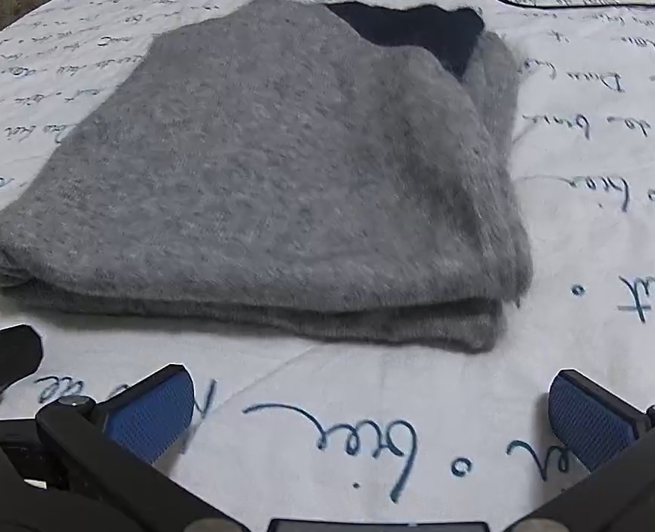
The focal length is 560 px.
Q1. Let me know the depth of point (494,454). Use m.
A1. Somewhere near 0.137 meters.

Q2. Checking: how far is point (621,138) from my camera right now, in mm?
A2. Close to 240 millimeters.

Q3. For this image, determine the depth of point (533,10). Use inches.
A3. 16.2 inches.

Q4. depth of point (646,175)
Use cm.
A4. Close to 21.6 centimeters.

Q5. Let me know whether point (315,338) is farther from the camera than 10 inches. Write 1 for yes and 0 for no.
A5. 0

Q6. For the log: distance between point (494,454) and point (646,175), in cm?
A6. roughly 15.4 centimeters

